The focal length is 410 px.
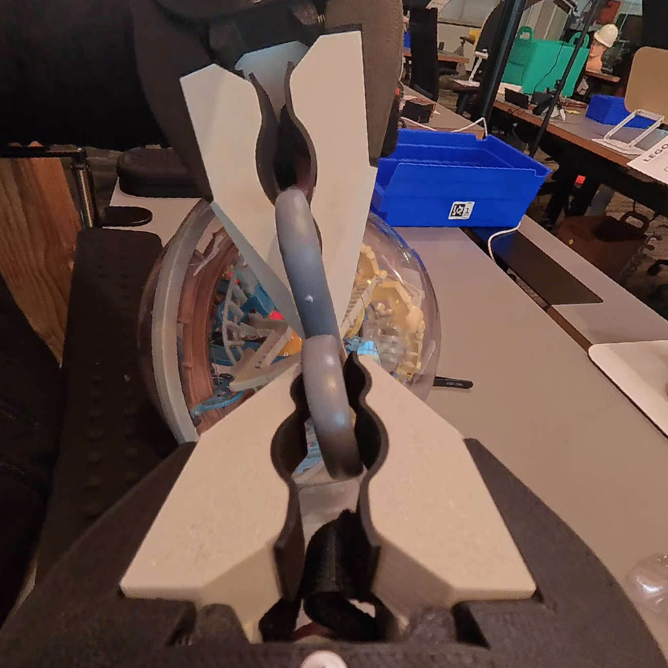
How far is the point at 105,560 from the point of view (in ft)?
0.201

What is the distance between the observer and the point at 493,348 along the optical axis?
494 millimetres

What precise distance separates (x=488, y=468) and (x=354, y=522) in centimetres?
3.0

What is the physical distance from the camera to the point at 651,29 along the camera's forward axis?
1.877m

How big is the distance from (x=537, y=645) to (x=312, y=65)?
16.8 cm

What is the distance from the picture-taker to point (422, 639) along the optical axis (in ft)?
0.166

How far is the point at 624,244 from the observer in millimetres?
2325

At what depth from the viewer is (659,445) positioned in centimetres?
39.5

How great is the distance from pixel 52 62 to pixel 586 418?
0.534 meters

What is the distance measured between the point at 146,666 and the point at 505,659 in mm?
46

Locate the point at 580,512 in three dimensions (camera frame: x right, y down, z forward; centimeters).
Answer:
(20.2, 15.0, 32.2)

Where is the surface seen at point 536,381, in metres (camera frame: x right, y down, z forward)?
(0.220, 0.059, 0.453)

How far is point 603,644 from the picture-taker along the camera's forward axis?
5.1cm

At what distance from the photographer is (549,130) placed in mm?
2289

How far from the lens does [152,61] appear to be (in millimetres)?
159

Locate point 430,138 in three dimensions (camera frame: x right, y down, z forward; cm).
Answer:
(18.6, -36.3, 87.8)

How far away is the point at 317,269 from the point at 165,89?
0.291 feet
